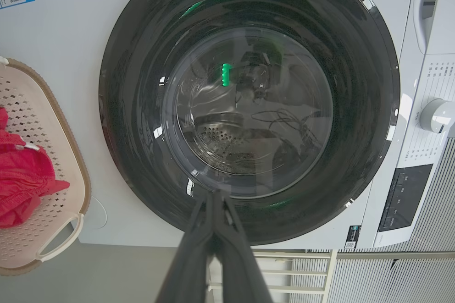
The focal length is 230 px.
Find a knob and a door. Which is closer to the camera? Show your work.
Knob: at (439, 115), depth ≈ 32.6 cm
Door: at (133, 149), depth ≈ 38.9 cm
Compare the depths: 32.6 < 38.9
Closer to the camera: knob
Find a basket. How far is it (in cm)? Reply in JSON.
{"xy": [64, 135], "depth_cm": 40.7}
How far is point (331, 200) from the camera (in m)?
0.37
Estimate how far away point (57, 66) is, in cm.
37.9
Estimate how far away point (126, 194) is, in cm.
47.3
